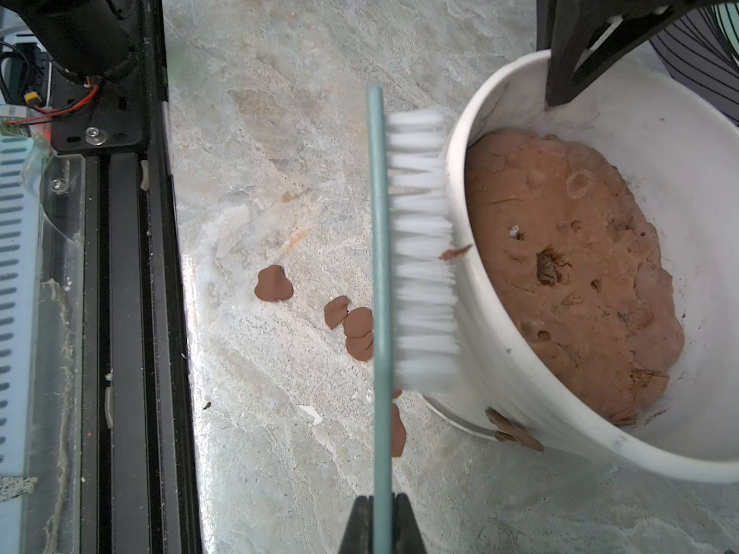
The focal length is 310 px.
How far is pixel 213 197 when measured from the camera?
10.45 inches

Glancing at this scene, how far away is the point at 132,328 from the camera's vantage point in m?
0.237

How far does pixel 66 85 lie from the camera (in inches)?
10.23

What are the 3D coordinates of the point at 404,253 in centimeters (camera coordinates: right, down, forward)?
(1.0, -0.6, 8.9)

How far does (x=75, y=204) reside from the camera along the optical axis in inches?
9.72

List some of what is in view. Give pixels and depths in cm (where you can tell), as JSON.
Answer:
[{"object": "round brown soil mass", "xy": [571, 267], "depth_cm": 15.2}, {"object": "dried mud", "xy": [455, 252]}, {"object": "brush", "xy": [416, 249], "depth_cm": 9.0}]

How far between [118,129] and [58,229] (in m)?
0.088

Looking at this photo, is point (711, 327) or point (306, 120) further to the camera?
point (306, 120)

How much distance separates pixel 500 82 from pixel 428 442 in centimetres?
23.7

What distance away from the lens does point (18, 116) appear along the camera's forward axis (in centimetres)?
24.8

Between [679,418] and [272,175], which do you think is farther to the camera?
[272,175]

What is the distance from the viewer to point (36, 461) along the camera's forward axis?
0.695ft

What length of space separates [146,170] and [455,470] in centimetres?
34.5

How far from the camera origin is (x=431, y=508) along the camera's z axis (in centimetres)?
24.8

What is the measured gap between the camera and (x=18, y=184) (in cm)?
24.2

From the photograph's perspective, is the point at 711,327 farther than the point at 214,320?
No

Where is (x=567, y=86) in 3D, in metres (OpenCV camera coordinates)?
(0.097, -0.087, 0.152)
